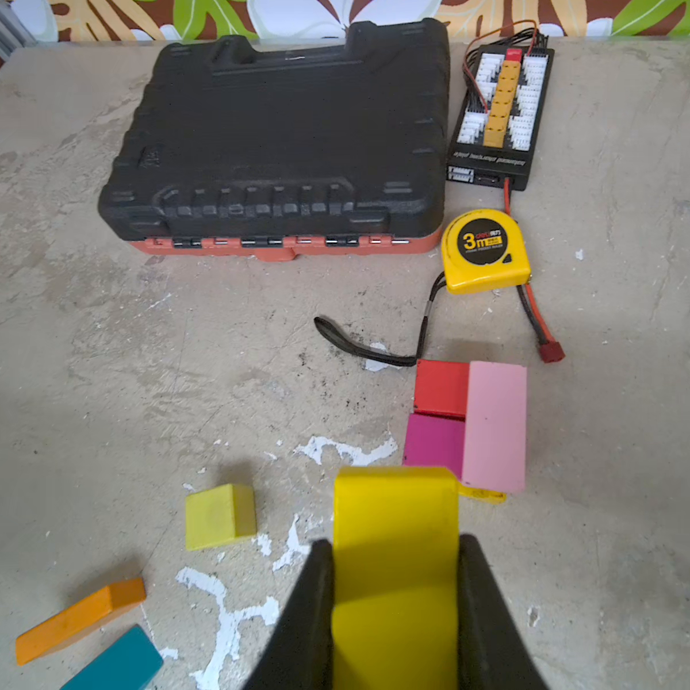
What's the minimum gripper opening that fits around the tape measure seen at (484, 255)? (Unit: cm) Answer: 5.6 centimeters
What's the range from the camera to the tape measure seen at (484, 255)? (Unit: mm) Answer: 270 millimeters
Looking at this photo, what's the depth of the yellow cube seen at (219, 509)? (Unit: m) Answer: 0.229 meters
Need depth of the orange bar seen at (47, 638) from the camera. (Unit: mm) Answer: 217 millimeters
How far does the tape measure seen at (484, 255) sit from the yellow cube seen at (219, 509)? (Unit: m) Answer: 0.227 meters
